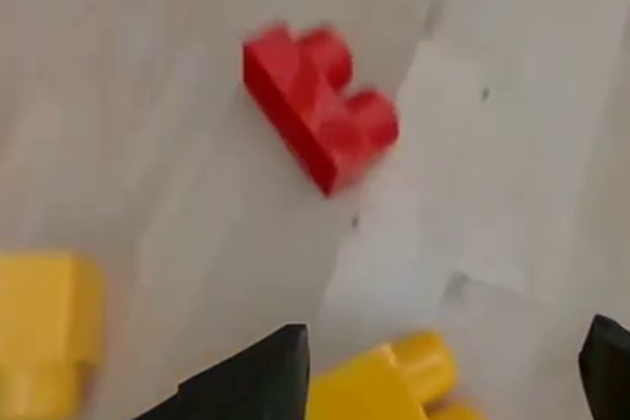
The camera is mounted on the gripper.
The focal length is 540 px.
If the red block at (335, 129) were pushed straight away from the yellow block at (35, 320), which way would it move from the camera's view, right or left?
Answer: Right
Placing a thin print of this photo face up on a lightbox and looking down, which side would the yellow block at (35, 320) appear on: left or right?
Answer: Left
